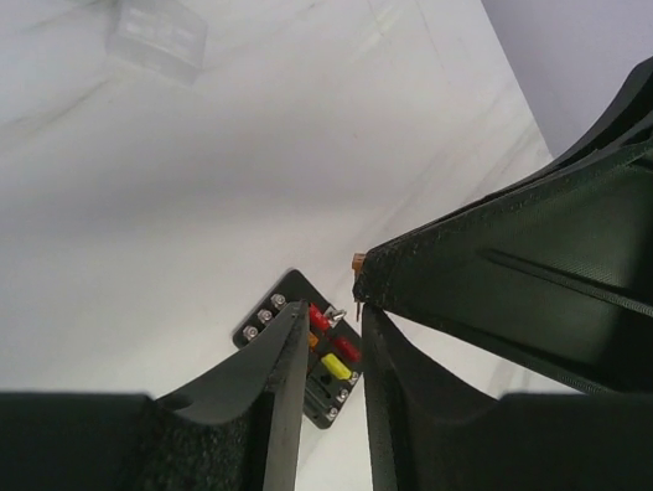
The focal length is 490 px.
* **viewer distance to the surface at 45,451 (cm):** 4.2
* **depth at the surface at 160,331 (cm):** 27.3
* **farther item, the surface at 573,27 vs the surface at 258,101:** surface at 573,27
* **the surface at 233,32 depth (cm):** 38.6
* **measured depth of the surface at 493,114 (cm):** 58.6
